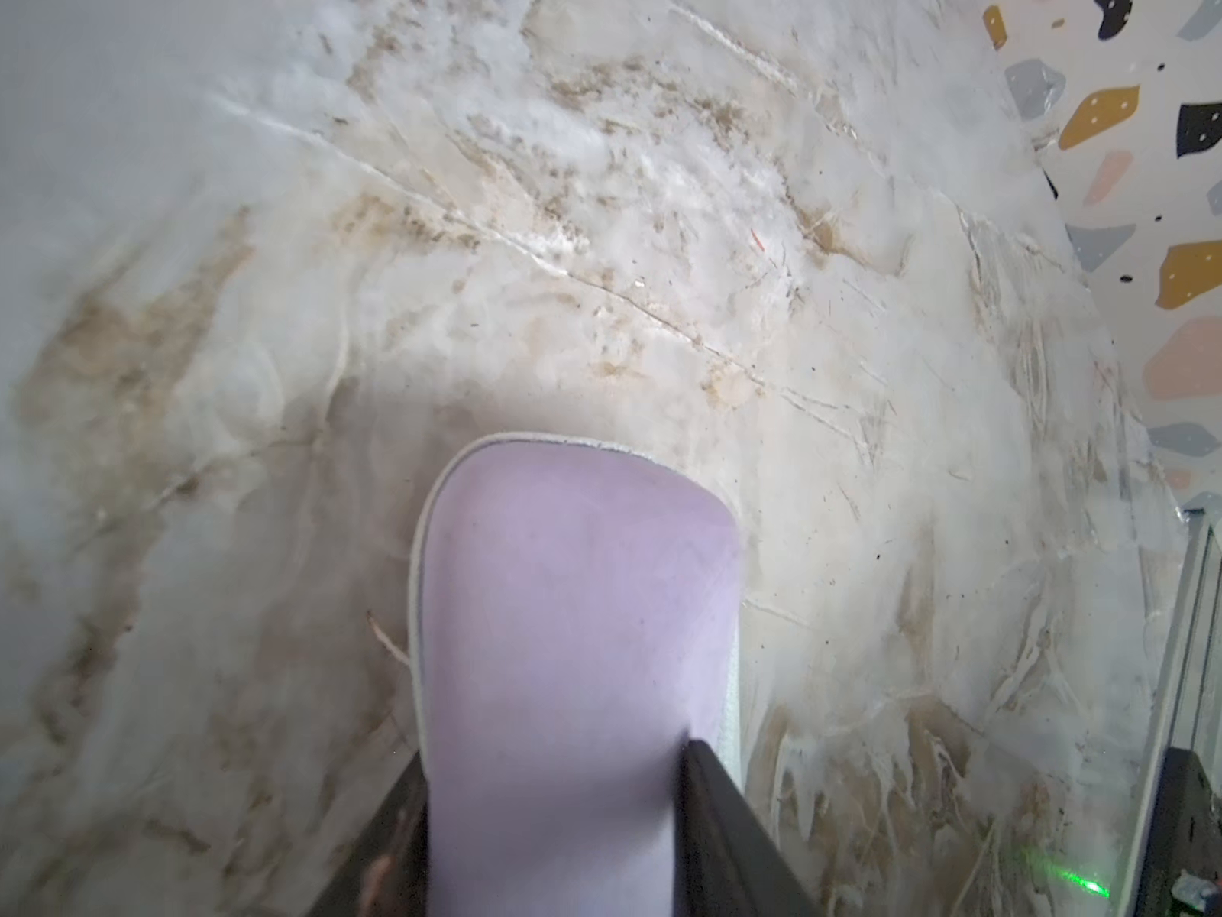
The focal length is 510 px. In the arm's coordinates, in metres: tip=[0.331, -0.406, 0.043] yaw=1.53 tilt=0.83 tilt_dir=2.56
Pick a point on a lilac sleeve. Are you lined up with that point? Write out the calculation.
Lilac sleeve: at (577, 605)
Going straight down, the gripper lands at: (570, 767)
Offset right in the picture ≈ -0.008 m
Offset up in the picture ≈ 0.028 m
Picture right, in the arm's axes = (cos(yaw), sin(yaw)) = (cos(1.53), sin(1.53)) = (0.041, 0.999)
Picture up, in the arm's axes = (-sin(yaw), cos(yaw)) = (-0.999, 0.041)
Move = offset right · picture right + offset up · picture up = -0.008 · (0.041, 0.999) + 0.028 · (-0.999, 0.041) = (-0.028, -0.007) m
New position = tip + move = (0.331, -0.406) + (-0.028, -0.007) = (0.303, -0.413) m
Distance to move = √((-0.028)² + (-0.007)²) = 0.029 m
Lined up (within 0.02 m)? 0.029 ≥ 0.02, so no
